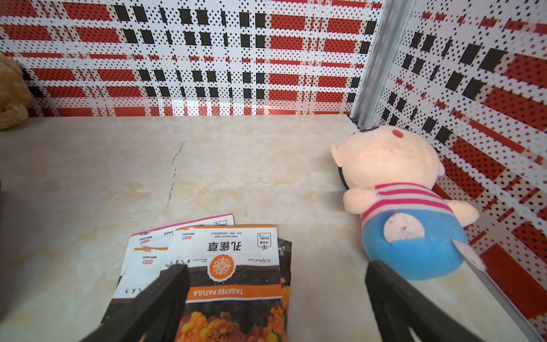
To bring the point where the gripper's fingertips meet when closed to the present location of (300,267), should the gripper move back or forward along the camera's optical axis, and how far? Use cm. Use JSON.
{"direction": "forward", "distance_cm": 10.9}

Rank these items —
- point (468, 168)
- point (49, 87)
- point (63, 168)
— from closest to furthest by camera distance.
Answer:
point (468, 168)
point (63, 168)
point (49, 87)

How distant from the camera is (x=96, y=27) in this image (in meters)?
0.357

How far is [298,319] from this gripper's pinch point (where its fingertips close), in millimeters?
109

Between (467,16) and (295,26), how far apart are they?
262 millimetres

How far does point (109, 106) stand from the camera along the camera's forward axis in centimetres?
44.4

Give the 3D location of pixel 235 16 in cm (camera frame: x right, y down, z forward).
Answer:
(-7.6, -27.2, 36.6)

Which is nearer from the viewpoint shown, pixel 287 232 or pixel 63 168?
pixel 287 232

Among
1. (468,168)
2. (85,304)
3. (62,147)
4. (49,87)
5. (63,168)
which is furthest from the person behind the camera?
(49,87)

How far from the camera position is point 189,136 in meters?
0.389

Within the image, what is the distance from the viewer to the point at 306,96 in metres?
0.467

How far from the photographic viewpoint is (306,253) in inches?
8.45

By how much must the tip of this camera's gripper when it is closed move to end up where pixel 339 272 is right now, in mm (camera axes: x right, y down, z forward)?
(68, 52, 107)

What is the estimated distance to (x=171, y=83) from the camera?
16.85 inches

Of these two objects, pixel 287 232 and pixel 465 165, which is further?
pixel 465 165

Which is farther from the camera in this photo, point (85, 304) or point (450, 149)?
point (450, 149)

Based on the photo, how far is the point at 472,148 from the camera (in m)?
0.257

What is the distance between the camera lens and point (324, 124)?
465mm

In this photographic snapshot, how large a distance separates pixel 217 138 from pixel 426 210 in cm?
34.2

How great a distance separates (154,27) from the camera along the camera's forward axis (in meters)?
0.366

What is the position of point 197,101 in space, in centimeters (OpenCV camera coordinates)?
(-18.4, -14.8, 45.5)

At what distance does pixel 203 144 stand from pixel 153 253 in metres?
0.209

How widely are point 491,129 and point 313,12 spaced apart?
33.4cm

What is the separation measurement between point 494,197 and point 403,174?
0.464ft

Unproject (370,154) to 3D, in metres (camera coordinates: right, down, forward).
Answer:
(0.108, -0.014, 0.216)

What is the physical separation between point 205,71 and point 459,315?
52.0cm

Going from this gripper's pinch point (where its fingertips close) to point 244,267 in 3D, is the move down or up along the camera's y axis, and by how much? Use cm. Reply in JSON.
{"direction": "down", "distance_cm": 4.5}
